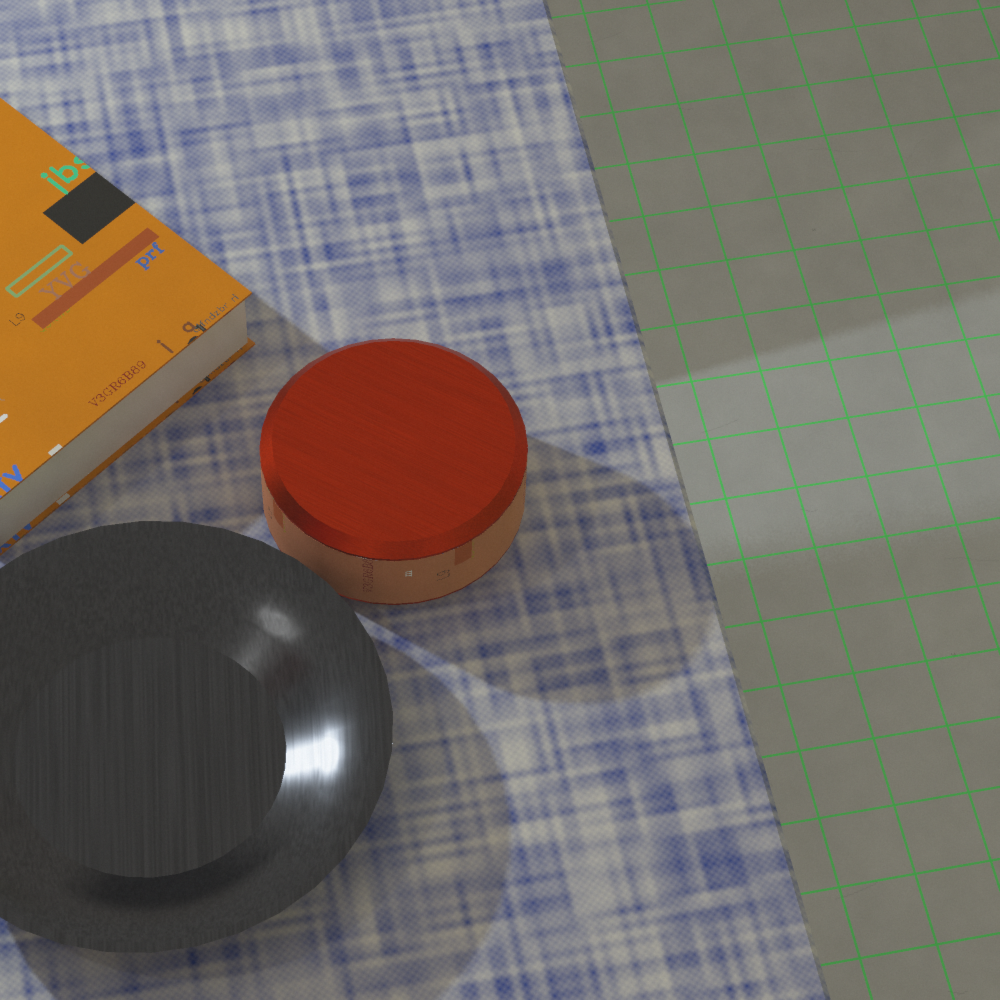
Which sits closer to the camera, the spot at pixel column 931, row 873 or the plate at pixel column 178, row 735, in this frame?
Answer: the plate at pixel column 178, row 735
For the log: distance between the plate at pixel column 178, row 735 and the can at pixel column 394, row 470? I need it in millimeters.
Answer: 107 millimeters
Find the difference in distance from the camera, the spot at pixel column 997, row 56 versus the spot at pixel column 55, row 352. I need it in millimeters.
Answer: 1291 millimeters
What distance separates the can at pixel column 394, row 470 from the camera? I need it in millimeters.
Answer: 988 millimeters
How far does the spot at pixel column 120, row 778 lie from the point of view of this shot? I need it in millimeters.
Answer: 960 millimeters
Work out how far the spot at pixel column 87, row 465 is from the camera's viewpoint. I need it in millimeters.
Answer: 1021 millimeters
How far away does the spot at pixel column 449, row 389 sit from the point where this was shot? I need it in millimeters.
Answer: 1005 millimeters
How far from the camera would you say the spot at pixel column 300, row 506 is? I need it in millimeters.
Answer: 980 millimeters
